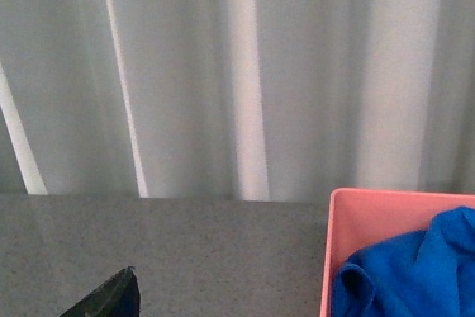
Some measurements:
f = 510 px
Along the approach direction, how far is the blue towel at 457,304 past the fingertips? Give it in m. Just the number.

0.238

Relative to where the hand is now, is the blue towel at 457,304 left or right?

right

